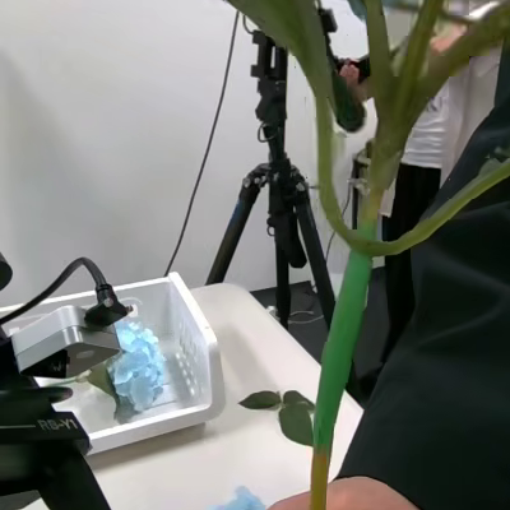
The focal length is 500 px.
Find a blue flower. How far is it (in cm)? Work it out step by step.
Location: (139, 372)
Opposite edges: (136, 321), (136, 409)
Size in pixels = 409 - 321 = 88 px
True size ≈ 12.5 cm
Depth = focal length * true size / size in pixels = 500 * 12.5 / 88 = 71.0 cm
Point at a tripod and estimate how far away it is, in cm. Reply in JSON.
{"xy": [290, 208], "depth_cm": 112.1}
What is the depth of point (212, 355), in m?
0.650
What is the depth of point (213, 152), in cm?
205.2
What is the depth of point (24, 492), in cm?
29.8
